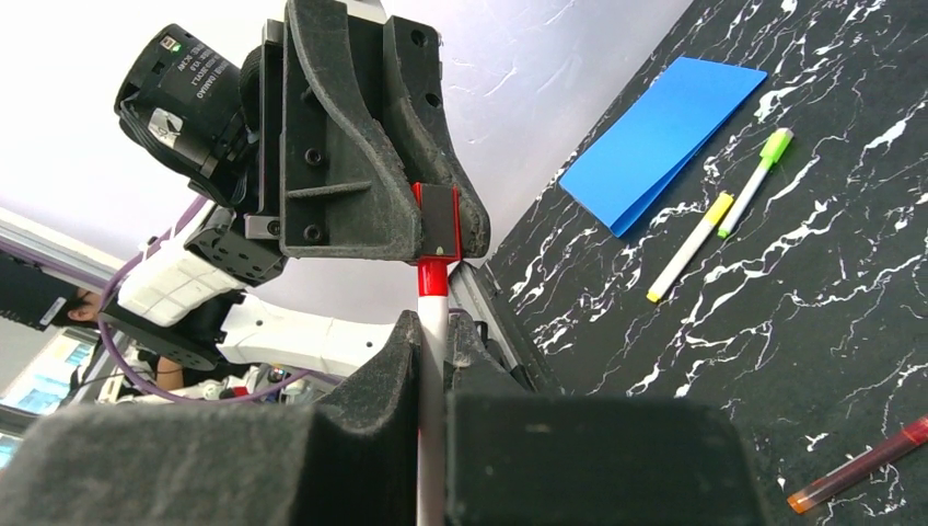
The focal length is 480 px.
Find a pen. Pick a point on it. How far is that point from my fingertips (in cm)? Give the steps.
Where the fingertips would meet: pixel (439, 324), depth ~ 14.9 cm
Pen: pixel (778, 141), depth ~ 42.6 cm
Ahead = object depth - fingertip depth = 42.6 - 14.9 = 27.7 cm
Right of the fingertips ~ 29.2 cm
Down from the fingertips ~ -13.2 cm
Straight-line distance = sqrt(ahead**2 + right**2 + down**2) = sqrt(27.7**2 + 29.2**2 + (-13.2)**2) = 42.4 cm
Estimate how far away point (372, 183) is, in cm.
15.4
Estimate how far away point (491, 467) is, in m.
0.031
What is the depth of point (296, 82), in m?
0.179
